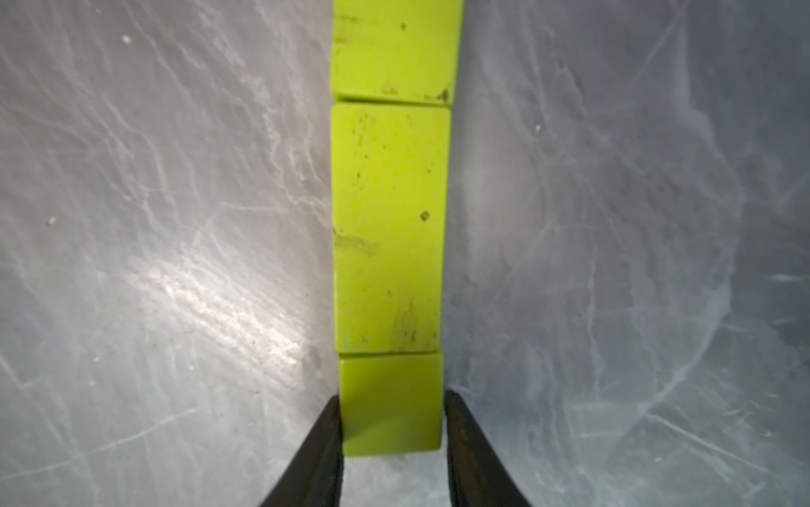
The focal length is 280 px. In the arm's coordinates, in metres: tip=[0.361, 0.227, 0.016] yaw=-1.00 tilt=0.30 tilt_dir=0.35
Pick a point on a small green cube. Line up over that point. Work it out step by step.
Small green cube: pixel (391, 378)
Going straight down, the gripper lands at: (398, 410)
Offset right in the image ≈ -0.003 m
Offset up in the image ≈ 0.018 m
Image right, in the arm's axes = (cos(yaw), sin(yaw)) = (cos(-1.00), sin(-1.00)) = (0.540, -0.841)
Image up, in the arm's axes = (-sin(yaw), cos(yaw)) = (0.841, 0.540)
Move = offset right × image right + offset up × image up = -0.003 × (0.540, -0.841) + 0.018 × (0.841, 0.540) = (0.014, 0.012) m
New position = tip + move = (0.361, 0.227) + (0.014, 0.012) = (0.375, 0.239) m
Distance to move = √(0.014² + 0.012²) = 0.018 m
Lined up before moving (within 0.02 m)? 0.018 < 0.02, so yes
